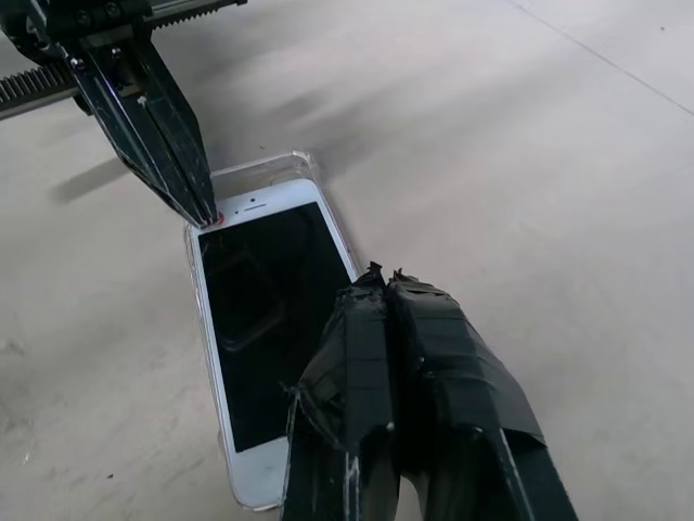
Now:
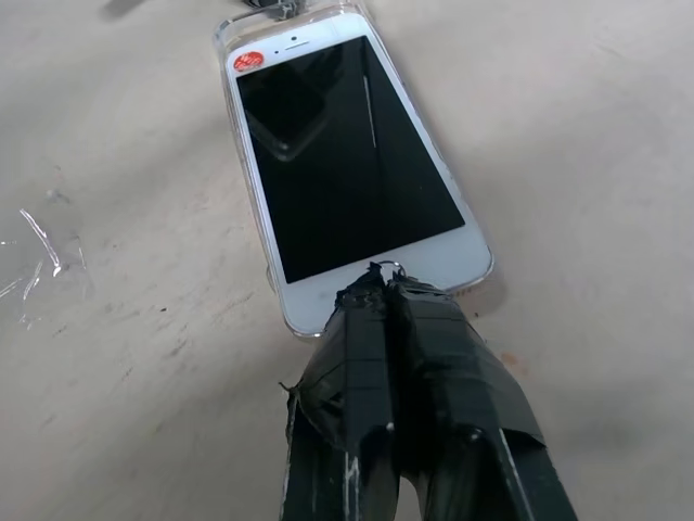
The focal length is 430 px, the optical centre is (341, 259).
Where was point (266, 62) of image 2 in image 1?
[226, 222]
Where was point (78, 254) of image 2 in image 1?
[25, 412]
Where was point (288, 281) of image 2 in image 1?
[238, 450]
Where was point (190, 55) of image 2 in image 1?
[155, 208]
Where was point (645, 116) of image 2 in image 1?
[553, 287]
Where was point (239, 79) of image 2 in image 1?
[200, 237]
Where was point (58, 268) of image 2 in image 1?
[1, 428]
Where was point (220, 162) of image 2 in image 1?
[178, 317]
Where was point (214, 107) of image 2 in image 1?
[175, 261]
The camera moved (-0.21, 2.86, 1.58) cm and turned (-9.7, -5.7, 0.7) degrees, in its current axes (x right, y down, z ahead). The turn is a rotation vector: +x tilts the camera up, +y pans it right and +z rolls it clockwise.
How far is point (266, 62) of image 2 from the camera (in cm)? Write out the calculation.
Same point in image 1: (226, 222)
Lens distortion: small
With the camera's turn undone = (226, 222) rotated by (9.7, 5.7, -0.7) degrees = (267, 150)
Disparity in y = 150 − 62 = 88 px
Pixels from centre = 150 − 259 = -109 px
Depth = (focal length × move down − pixels from centre × move ahead) / disparity = (430 × 2.86 − (-109) × 1.58) / 88 = (1229.8 − (-172.22)) / 88 = 1402.02 / 88 = 15.9 cm
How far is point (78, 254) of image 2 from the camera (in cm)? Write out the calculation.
Same point in image 1: (25, 412)
Lens distortion: small
With the camera's turn undone = (25, 412) rotated by (9.7, 5.7, -0.7) degrees = (99, 330)
Disparity in y = 330 − 254 = 76 px
Pixels from centre = 330 − 259 = 71 px
Depth = (focal length × move down − pixels from centre × move ahead) / disparity = (430 × 2.86 − 71 × 1.58) / 76 = (1229.8 − 112.18) / 76 = 1117.62 / 76 = 14.7 cm
